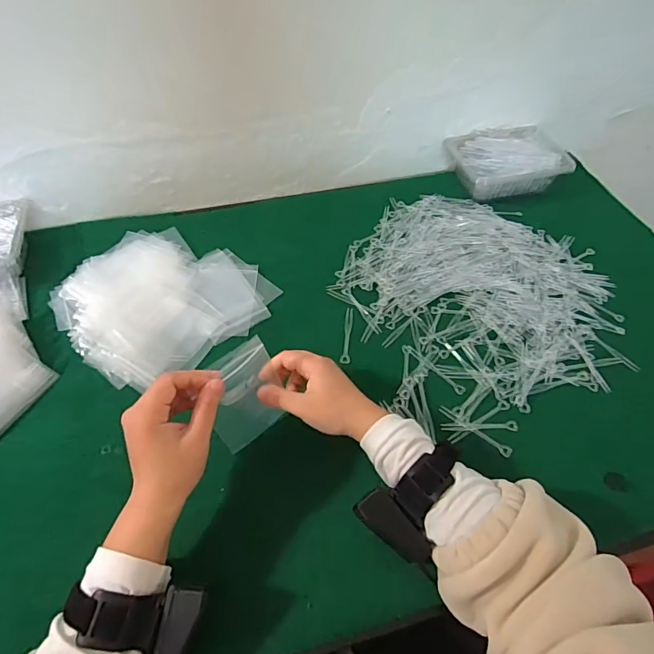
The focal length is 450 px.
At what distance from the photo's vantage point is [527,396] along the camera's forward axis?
49.9 centimetres

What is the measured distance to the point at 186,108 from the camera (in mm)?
639

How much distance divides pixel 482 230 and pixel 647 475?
37.9cm

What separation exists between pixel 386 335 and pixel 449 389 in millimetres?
104

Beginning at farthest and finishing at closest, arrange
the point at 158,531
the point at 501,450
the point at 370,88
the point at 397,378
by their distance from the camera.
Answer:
the point at 370,88 → the point at 397,378 → the point at 501,450 → the point at 158,531

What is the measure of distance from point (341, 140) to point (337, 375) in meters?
0.416

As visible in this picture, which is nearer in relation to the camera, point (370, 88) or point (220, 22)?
point (220, 22)

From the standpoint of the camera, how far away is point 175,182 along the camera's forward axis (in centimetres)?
68.4

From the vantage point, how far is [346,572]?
0.399m

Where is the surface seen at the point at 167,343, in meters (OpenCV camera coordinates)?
(-0.192, 0.020, 0.549)

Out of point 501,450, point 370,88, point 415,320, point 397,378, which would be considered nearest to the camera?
point 501,450

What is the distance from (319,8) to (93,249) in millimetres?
457

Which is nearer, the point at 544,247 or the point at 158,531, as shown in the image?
the point at 158,531

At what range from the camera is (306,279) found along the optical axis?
0.621 metres

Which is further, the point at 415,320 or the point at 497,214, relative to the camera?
the point at 497,214

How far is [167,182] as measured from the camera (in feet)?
2.243

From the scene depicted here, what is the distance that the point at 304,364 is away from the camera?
0.446m

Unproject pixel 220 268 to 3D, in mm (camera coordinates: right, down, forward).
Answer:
(-147, -81, 628)

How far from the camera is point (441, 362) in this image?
0.537 m

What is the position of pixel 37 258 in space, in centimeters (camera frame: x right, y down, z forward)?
(-40.7, -9.6, 65.1)

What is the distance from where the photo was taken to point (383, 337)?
0.561 m

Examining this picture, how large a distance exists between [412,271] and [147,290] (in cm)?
35.4

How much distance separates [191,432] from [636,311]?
0.559 m
